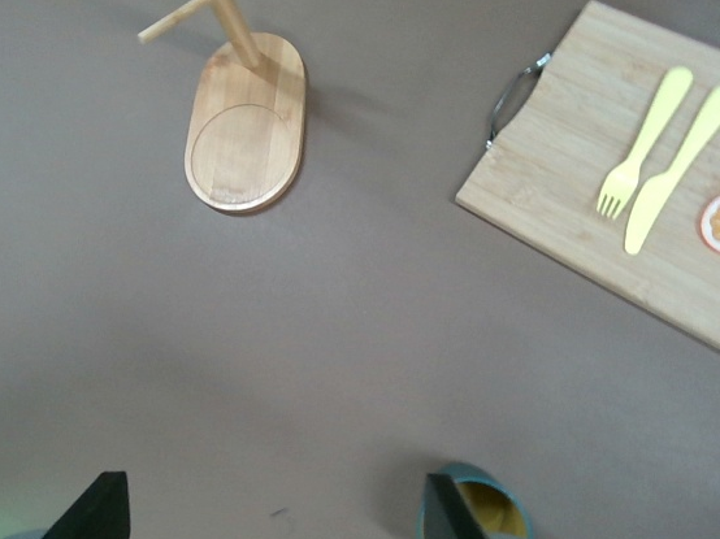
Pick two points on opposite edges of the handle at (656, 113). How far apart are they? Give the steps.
Physical size ≈ 9.7 cm
Edge pixels: (630, 158), (685, 68)
Apparent size = √((685 - 630)² + (158 - 68)²) = 105 px
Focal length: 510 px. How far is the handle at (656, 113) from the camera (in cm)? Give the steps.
Depth = focal length · physical size / apparent size = 510 · 9.7 / 105 = 47.1 cm
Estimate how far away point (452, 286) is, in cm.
50.0
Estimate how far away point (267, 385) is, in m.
0.528
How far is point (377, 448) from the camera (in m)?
0.492
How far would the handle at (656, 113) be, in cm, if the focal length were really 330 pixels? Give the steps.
Depth = focal length · physical size / apparent size = 330 · 9.7 / 105 = 30.5 cm
